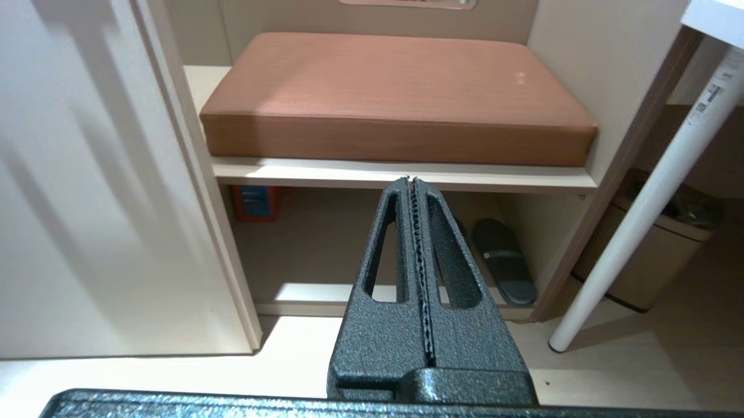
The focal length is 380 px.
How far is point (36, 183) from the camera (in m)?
0.516
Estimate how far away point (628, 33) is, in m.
0.562
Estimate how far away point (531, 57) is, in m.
0.841
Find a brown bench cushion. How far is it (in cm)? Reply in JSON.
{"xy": [324, 94], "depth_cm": 65.5}
